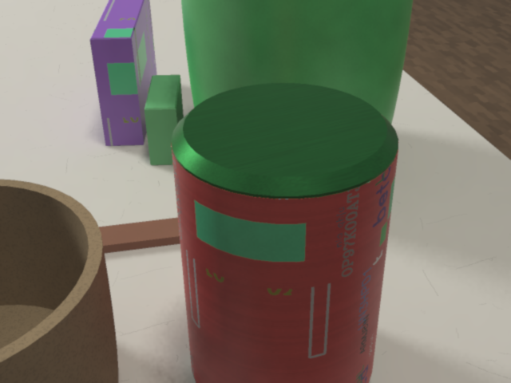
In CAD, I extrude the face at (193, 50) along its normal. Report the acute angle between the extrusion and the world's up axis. Approximately 88°
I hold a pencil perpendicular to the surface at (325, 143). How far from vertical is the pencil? Approximately 0°
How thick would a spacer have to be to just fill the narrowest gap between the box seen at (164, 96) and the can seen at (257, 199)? Approximately 0.134 m
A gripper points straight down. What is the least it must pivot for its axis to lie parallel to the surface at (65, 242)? Approximately 1°
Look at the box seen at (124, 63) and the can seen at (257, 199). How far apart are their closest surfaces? Approximately 0.167 m
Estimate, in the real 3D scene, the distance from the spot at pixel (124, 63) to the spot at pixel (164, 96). Approximately 0.031 m
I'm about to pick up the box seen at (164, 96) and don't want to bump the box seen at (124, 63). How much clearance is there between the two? Approximately 0.006 m
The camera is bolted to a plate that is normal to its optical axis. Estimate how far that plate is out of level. Approximately 57°
